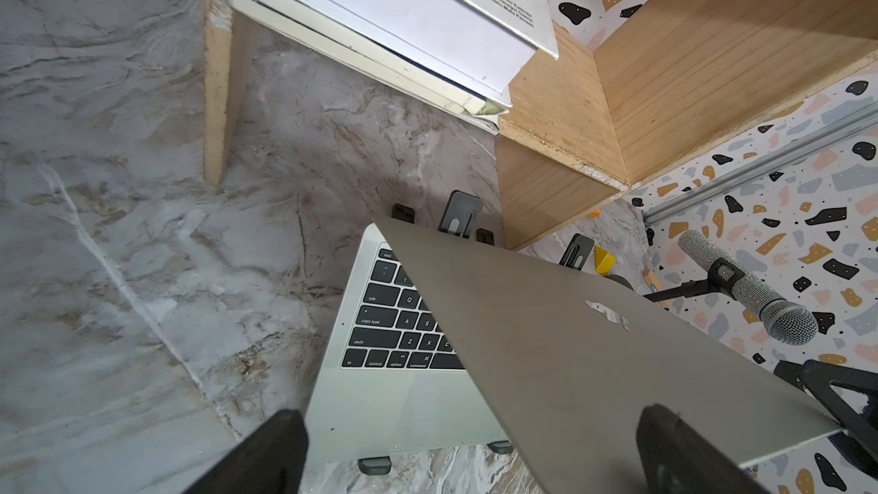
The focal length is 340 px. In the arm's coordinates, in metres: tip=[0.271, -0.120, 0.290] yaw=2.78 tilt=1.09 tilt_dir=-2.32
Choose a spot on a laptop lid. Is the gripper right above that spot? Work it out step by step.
Laptop lid: pixel (598, 364)
Where the gripper would land: (282, 429)
Error right in the image ~ 0.080 m
Error up in the image ~ 0.024 m
Image right, in the arm's axes = (cos(yaw), sin(yaw)) = (cos(2.78), sin(2.78)) = (-0.935, 0.354)
Image up, in the arm's axes = (-sin(yaw), cos(yaw)) = (-0.354, -0.935)
Move = error right * image right + error up * image up = 0.080 * (-0.935, 0.354) + 0.024 * (-0.354, -0.935) = (-0.083, 0.006) m
New position = tip + move = (0.271, -0.120) + (-0.083, 0.006) = (0.188, -0.114) m
Length of the move = sqrt((-0.083)**2 + 0.006**2) = 0.083 m
Lined up (within 0.02 m)? 0.083 >= 0.02, so no
